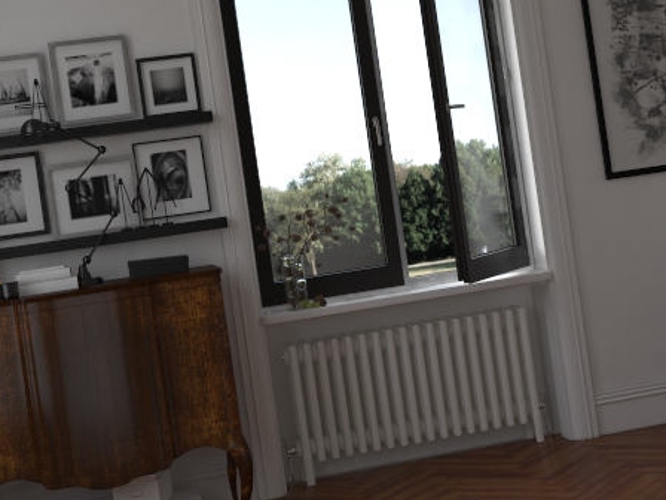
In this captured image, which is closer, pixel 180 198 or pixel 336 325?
pixel 180 198

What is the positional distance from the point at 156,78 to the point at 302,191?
3.28 ft

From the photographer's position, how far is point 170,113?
655 cm

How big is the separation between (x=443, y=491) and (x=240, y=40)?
99.9 inches

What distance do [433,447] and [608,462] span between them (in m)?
1.15

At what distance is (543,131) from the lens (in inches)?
271

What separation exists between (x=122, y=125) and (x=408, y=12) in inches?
170

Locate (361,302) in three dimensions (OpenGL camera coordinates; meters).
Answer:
(0.15, -0.27, -6.74)

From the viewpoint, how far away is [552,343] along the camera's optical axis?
704cm

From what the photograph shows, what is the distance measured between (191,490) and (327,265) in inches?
54.4

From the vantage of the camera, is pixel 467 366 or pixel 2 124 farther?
pixel 467 366

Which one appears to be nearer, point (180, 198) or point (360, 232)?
point (180, 198)

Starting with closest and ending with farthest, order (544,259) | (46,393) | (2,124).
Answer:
(46,393)
(2,124)
(544,259)

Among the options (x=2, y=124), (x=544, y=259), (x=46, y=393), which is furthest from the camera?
(x=544, y=259)

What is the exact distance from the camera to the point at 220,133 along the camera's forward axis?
660 cm

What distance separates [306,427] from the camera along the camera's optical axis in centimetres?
686

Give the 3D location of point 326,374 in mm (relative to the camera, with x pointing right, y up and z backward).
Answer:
(-32, -639, -6865)

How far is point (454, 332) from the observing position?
7.00 m

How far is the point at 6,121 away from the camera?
21.1 ft

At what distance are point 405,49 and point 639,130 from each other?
351 cm

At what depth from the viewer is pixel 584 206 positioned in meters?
6.96

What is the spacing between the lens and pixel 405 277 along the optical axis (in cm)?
708

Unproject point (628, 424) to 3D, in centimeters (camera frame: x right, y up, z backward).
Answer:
(157, -93, -702)
